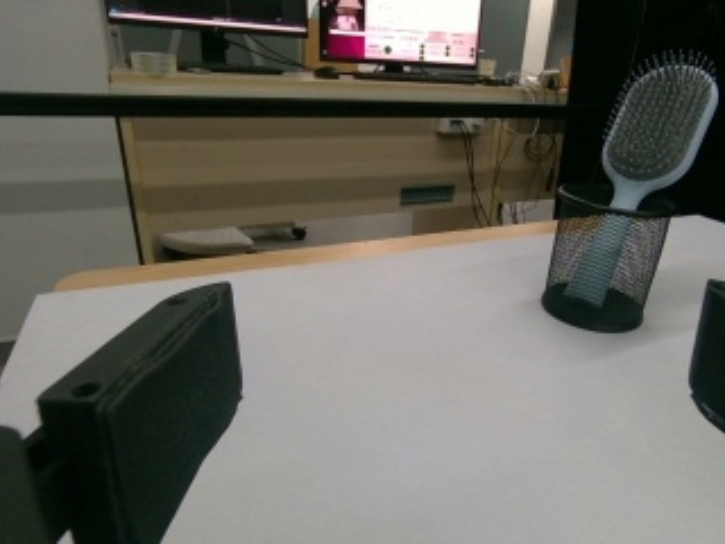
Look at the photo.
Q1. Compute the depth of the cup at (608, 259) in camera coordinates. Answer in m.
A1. about 0.35 m

